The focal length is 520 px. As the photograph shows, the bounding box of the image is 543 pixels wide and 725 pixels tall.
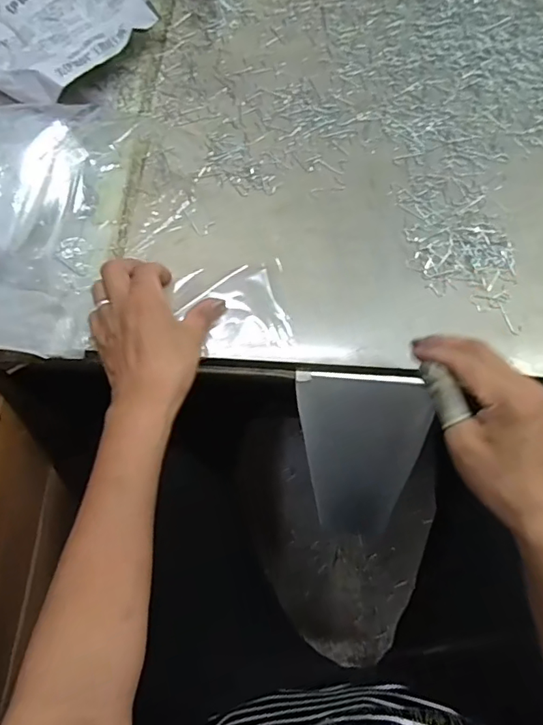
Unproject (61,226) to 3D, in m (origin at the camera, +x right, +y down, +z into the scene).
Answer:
(-0.197, -0.127, 0.483)

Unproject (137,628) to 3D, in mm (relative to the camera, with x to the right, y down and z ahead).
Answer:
(-88, 175, 350)

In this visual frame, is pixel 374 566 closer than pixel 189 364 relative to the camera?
No

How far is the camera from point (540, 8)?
573 mm

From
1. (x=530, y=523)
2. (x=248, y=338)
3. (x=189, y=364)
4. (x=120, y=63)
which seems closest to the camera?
(x=530, y=523)

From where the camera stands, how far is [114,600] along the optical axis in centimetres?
33.6

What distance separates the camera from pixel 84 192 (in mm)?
498

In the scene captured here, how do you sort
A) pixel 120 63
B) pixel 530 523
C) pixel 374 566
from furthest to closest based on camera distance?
pixel 374 566, pixel 120 63, pixel 530 523

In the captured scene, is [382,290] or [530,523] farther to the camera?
[382,290]

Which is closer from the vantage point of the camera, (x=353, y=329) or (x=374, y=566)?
(x=353, y=329)

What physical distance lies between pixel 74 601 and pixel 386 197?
41.6 cm

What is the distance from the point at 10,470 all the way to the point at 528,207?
54.8 cm

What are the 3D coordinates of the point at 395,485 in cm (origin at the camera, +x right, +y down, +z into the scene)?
(11.6, 11.5, 49.1)

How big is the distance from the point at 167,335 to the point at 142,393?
0.160ft

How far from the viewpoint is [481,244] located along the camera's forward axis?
0.462 meters

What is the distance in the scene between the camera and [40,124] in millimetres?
500

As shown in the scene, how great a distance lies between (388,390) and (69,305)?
296 mm

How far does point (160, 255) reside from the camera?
0.470m

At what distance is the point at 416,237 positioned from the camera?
46.9 centimetres

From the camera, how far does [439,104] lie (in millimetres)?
528

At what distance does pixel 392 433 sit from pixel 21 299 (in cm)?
35.6

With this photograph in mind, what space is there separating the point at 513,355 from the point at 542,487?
0.465ft

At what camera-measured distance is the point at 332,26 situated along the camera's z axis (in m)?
0.578
